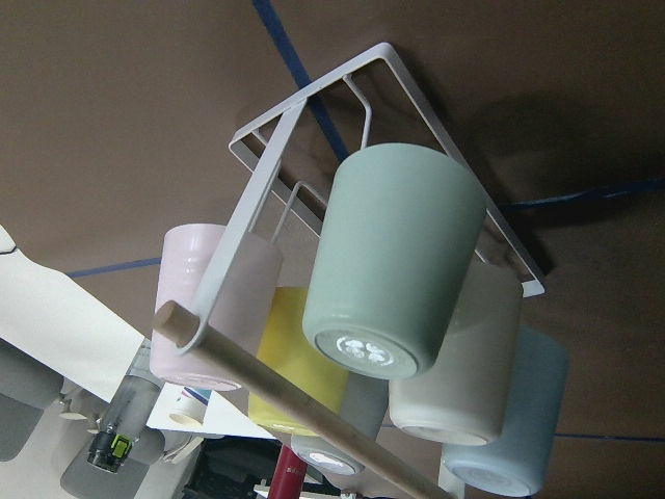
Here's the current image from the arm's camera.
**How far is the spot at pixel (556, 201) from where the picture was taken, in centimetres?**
31.8 centimetres

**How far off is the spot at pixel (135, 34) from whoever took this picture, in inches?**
11.5 inches

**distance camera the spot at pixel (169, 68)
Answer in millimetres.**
306 millimetres

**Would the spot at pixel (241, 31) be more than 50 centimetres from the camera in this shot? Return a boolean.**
false

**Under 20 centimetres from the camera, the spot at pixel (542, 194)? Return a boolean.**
false

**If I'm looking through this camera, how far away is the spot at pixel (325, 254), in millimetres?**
204 millimetres

